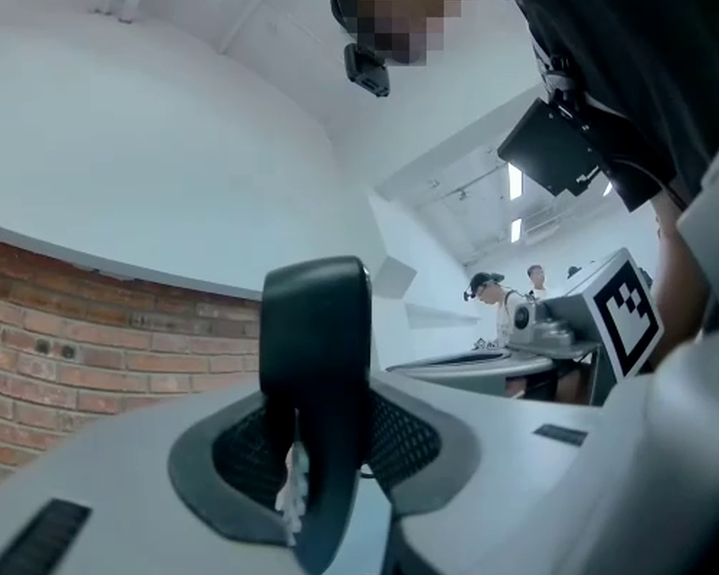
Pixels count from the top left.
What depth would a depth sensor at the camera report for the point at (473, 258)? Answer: roughly 524.6cm
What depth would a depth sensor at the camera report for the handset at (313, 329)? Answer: roughly 8.1cm
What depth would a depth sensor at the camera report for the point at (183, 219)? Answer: roughly 48.8cm
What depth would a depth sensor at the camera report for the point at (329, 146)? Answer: roughly 156.0cm
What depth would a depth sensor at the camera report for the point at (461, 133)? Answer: roughly 100.9cm
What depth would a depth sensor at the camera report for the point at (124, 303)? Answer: roughly 39.5cm
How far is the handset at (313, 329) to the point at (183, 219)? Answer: roughly 67.1cm
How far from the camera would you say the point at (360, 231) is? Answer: roughly 116.3cm
